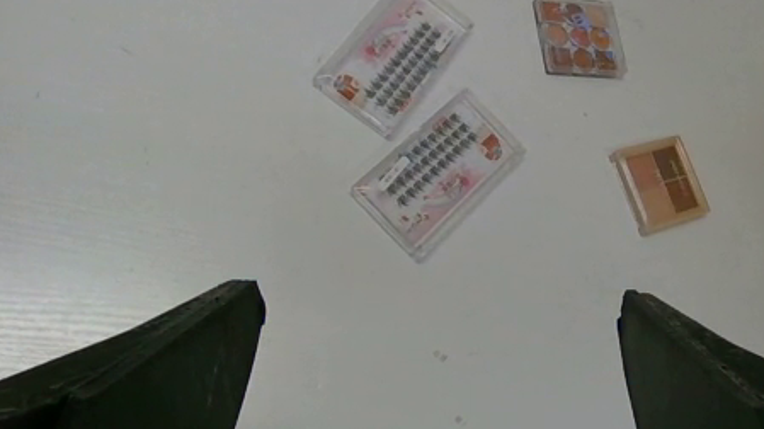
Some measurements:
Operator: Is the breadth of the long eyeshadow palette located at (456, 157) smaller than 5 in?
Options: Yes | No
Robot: Yes
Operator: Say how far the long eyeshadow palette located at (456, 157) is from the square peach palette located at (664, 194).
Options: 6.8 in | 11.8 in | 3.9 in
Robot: 6.8 in
